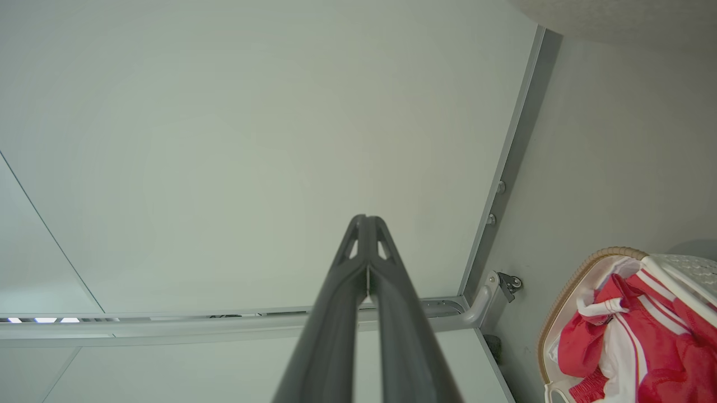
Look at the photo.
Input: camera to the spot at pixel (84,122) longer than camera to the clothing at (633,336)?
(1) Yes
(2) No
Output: 1
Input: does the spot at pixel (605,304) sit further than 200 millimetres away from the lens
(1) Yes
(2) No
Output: 1
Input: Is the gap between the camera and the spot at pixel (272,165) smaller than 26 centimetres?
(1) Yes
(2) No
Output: 2
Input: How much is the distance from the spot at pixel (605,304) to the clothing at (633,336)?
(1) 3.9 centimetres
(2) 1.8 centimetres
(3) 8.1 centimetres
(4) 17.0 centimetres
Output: 3
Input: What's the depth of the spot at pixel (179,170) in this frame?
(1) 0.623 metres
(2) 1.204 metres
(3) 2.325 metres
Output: 1
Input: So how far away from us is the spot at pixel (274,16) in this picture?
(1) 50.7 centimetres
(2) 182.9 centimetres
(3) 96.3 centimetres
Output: 1
